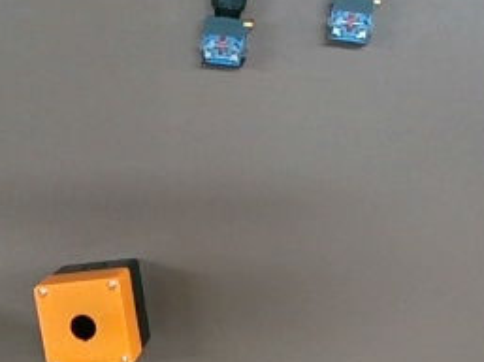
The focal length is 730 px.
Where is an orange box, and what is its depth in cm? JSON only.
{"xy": [95, 325], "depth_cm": 61.3}
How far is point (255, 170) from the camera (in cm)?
64.2
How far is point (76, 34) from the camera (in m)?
0.631
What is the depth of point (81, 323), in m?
0.611
